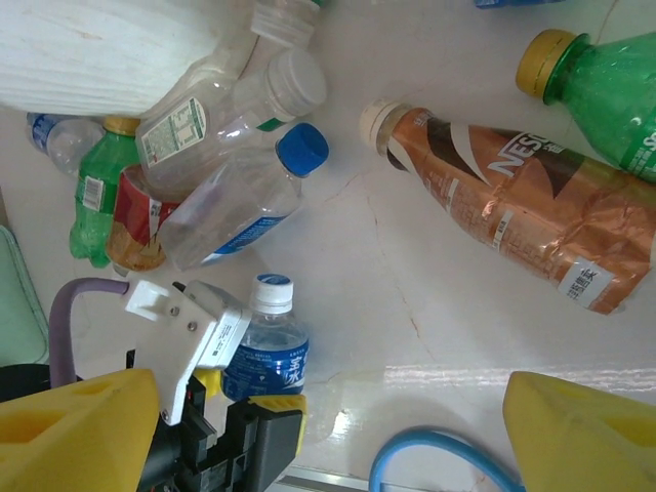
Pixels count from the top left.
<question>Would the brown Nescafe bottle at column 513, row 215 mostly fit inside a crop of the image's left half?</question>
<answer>No</answer>
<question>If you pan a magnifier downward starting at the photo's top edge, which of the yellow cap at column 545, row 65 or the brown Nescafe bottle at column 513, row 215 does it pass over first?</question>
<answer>The yellow cap</answer>
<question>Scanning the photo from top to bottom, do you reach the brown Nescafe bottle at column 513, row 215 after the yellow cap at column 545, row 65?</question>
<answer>Yes</answer>
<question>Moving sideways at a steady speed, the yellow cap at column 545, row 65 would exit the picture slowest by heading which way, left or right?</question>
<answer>Left</answer>
